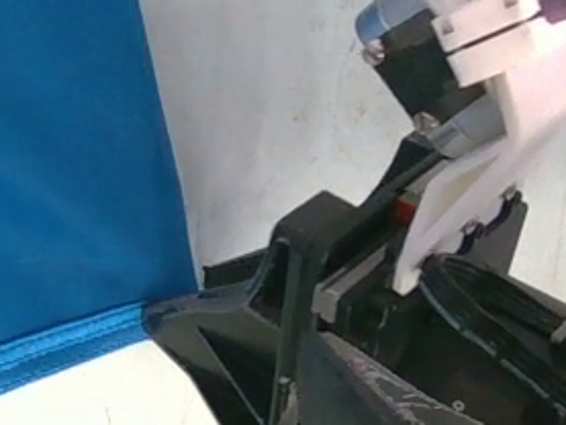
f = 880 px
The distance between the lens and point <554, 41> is 197 mm.
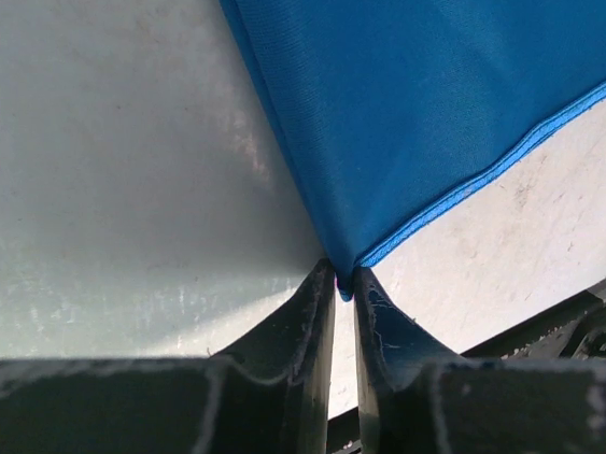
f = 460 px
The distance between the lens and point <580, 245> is 277 mm.
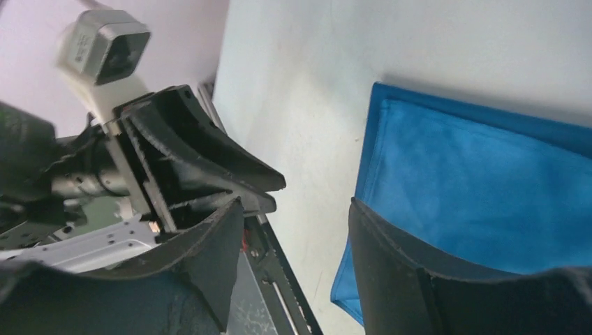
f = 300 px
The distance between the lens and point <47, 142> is 220 mm.
